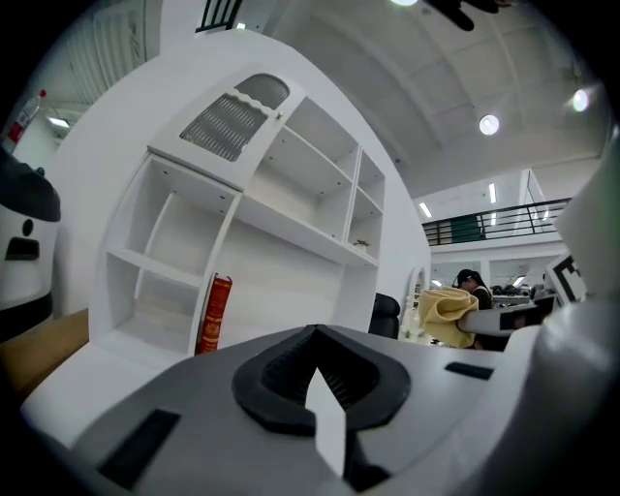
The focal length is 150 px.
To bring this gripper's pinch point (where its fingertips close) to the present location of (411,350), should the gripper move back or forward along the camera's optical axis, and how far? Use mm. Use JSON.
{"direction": "back", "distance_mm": 49}

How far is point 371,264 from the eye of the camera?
0.724m

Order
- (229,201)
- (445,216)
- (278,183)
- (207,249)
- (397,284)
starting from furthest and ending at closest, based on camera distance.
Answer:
(445,216)
(397,284)
(278,183)
(207,249)
(229,201)

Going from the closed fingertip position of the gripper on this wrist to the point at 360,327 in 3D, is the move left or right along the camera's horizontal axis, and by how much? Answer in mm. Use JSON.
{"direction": "right", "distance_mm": 239}

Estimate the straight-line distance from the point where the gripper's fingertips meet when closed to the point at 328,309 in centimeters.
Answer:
78.1

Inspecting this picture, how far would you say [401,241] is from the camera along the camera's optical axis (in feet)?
4.535

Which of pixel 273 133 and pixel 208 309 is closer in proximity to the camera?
pixel 208 309

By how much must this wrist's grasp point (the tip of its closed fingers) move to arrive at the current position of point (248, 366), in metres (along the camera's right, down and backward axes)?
(-0.038, 0.001, 0.056)

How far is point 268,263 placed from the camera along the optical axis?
25.31 inches

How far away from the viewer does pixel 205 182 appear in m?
0.303

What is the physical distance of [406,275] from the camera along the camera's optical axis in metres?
1.389

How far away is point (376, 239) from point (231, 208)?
0.716 metres

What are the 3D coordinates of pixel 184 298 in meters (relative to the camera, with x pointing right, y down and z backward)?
(-0.479, 0.182, -0.428)

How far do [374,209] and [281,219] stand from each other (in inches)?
22.59

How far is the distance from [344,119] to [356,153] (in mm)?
722

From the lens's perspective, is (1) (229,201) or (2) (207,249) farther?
(2) (207,249)

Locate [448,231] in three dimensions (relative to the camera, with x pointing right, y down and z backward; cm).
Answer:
(386.6, -55.4, -326.7)

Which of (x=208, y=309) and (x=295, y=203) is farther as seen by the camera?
(x=295, y=203)

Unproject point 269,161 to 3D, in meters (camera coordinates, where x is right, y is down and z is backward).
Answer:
(-0.204, -0.427, -0.620)

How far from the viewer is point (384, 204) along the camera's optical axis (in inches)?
31.92

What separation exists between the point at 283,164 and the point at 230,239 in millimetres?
422

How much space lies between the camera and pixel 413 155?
3308 mm

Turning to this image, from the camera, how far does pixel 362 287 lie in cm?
76.1

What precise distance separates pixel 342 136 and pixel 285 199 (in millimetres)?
491

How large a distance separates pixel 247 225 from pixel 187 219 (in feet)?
0.796

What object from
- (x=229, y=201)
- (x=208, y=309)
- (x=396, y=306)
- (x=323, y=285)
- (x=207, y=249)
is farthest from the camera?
(x=396, y=306)

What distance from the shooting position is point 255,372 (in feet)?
0.165
